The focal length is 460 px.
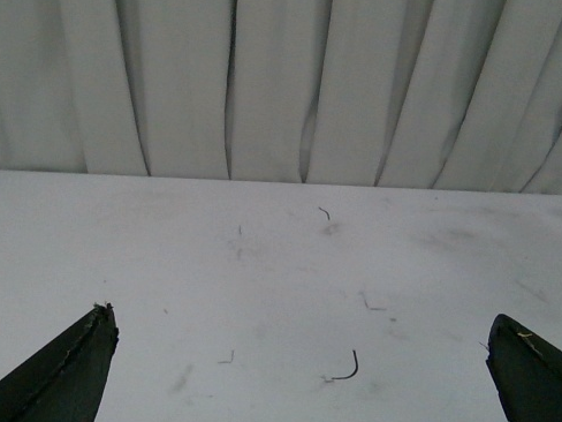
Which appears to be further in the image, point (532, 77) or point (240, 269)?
point (532, 77)

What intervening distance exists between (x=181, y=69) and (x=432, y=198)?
40.6cm

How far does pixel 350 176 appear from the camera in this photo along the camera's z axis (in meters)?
0.703

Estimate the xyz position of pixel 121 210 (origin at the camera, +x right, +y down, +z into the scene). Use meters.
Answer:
(-0.217, -0.001, 0.614)

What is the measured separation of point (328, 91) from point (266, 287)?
0.904 feet

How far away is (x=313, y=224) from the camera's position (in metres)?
0.615

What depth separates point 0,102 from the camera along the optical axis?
613 millimetres

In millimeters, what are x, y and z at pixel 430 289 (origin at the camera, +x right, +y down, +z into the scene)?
(165, 88, 518)

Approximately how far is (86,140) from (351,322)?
453mm

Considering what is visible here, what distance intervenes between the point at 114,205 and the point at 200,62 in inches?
8.88

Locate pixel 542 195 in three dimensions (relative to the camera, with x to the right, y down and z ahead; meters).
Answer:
(0.407, -0.024, 0.734)

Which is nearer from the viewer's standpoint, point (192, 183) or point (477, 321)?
point (477, 321)

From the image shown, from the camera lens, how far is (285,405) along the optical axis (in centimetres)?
37.3

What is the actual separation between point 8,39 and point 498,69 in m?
0.621

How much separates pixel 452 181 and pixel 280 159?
263 mm

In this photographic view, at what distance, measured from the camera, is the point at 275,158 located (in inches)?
26.78

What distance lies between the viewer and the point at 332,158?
2.231 feet

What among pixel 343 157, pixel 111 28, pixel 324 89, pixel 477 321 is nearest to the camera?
pixel 477 321

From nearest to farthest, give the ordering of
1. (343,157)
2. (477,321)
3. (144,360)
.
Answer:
(144,360), (477,321), (343,157)

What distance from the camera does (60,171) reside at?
699mm

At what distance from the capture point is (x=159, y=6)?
54.2 cm

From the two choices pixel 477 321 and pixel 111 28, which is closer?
pixel 477 321

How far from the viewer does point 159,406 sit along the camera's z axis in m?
0.361
